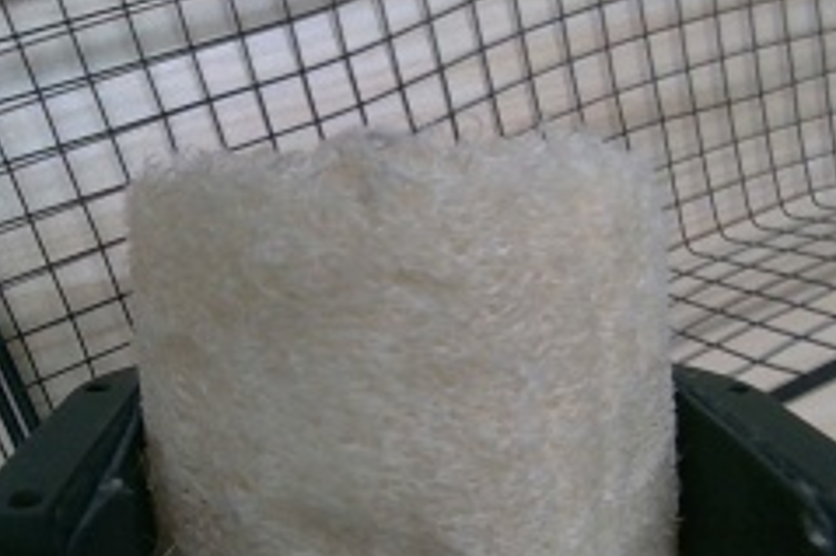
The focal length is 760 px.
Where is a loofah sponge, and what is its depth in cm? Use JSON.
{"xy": [404, 337], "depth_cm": 6.9}
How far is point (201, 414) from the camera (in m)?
0.077
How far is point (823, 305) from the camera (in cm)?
26.7
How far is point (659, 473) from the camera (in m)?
0.083
